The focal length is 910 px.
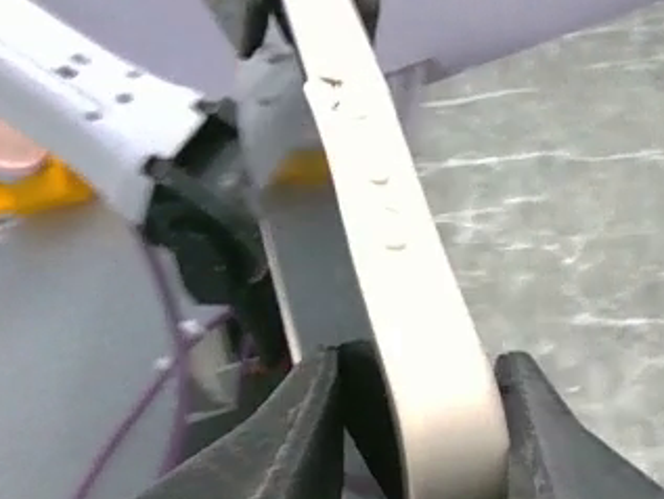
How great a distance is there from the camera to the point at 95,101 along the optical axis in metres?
0.476

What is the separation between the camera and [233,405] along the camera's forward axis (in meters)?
0.559

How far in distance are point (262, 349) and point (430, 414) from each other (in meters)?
0.449

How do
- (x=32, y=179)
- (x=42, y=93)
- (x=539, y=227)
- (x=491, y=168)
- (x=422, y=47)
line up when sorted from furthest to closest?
(x=32, y=179), (x=422, y=47), (x=491, y=168), (x=539, y=227), (x=42, y=93)

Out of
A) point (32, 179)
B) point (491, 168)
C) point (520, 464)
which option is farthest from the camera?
point (32, 179)

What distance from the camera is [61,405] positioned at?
659mm

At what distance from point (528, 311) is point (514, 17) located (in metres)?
0.314

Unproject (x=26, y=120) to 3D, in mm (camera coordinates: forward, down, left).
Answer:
(491, -66, 153)

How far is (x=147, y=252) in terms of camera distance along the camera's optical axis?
2.509 ft

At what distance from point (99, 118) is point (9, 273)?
17.35 inches

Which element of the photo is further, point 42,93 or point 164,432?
point 164,432

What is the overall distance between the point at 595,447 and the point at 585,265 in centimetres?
41.6

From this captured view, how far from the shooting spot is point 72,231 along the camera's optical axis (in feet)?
2.856

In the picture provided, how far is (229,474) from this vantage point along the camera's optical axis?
9.3 cm

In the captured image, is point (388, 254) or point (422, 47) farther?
point (422, 47)

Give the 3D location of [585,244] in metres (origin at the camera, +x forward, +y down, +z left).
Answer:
(0.508, -0.003, -0.146)

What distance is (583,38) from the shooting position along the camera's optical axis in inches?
26.52

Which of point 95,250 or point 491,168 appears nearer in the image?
point 491,168

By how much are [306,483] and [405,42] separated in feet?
2.262

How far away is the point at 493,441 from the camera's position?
105 millimetres

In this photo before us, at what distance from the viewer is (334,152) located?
4.99 inches

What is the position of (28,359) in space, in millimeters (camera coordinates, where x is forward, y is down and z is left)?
(735, 84, 228)

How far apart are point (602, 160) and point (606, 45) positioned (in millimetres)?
138
